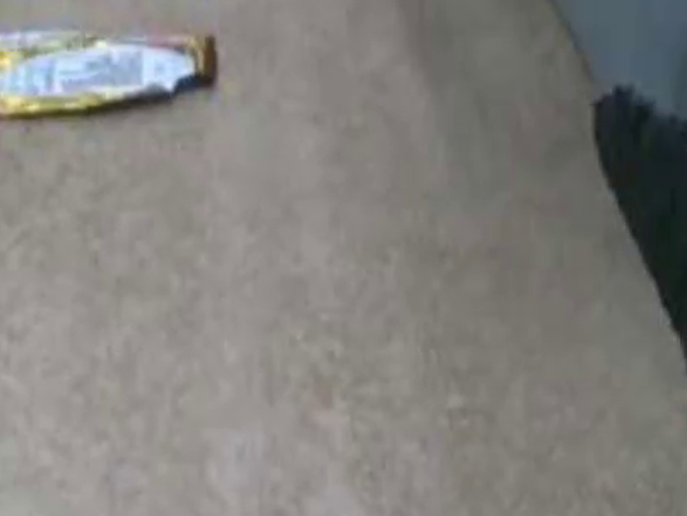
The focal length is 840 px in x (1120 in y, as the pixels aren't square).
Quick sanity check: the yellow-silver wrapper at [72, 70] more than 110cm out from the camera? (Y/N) N
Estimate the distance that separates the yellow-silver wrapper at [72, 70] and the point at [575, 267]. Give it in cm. 33.1
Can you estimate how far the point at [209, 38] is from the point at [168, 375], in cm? 23.1
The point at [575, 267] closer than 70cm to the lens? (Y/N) Y
